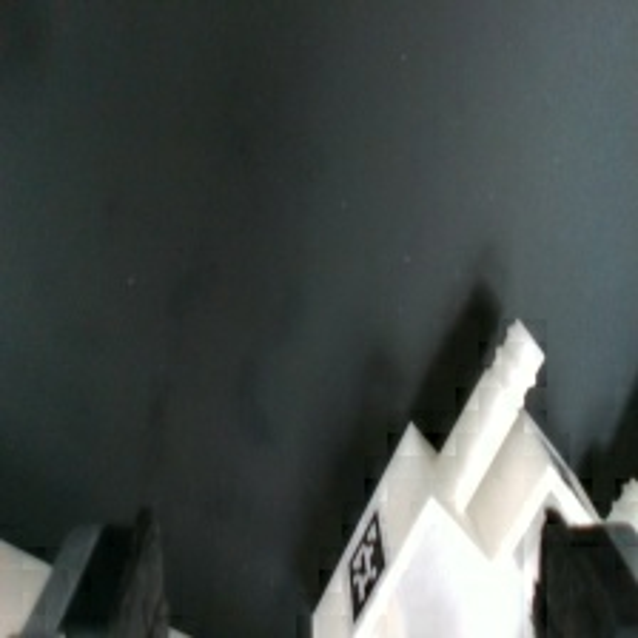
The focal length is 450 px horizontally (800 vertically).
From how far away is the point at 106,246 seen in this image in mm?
167

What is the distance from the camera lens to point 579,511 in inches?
6.75

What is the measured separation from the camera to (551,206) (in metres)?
0.17

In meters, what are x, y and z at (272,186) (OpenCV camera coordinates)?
(-0.019, -0.026, 0.166)

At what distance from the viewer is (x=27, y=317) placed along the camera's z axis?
0.561ft

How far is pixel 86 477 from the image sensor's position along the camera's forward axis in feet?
0.61

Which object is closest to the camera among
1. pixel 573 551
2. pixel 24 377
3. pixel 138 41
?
pixel 573 551

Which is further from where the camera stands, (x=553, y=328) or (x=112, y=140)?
(x=553, y=328)

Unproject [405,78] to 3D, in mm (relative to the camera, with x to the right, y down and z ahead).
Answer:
(29, -47, 160)

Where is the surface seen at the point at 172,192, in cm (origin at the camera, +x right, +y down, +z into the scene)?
(-5.5, -2.5, 16.4)

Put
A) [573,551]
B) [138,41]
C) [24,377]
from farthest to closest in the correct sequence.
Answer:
[24,377], [138,41], [573,551]

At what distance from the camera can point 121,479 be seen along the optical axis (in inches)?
7.40

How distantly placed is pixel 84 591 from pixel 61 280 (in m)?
0.12

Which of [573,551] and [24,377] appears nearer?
[573,551]

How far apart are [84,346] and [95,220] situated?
0.03 metres

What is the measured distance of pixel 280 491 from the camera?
0.19 metres

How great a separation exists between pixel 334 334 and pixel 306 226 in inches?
1.09

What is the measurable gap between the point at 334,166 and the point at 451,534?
89 millimetres

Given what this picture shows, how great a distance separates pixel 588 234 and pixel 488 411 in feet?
0.19

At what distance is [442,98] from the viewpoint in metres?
0.16

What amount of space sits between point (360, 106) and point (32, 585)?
172 mm

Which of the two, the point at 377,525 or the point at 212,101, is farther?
the point at 377,525

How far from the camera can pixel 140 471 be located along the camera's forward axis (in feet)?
0.62
